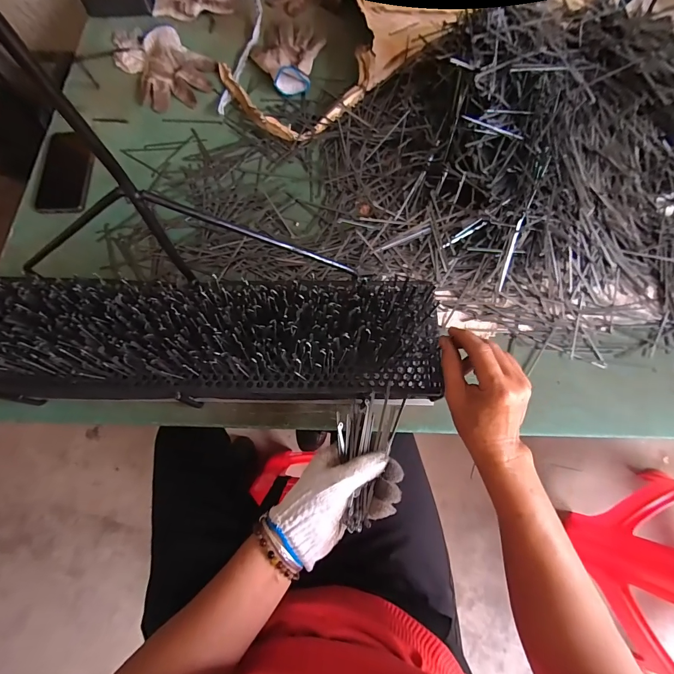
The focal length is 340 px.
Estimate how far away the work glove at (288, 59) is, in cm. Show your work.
Edge pixels: (305, 27), (281, 94)
Physical size ≈ 13.8 cm
Size in the image = √((305 − 281)² + (94 − 27)²) = 71 px
Depth = focal length × physical size / size in the image = 340 × 13.8 / 71 = 66.1 cm
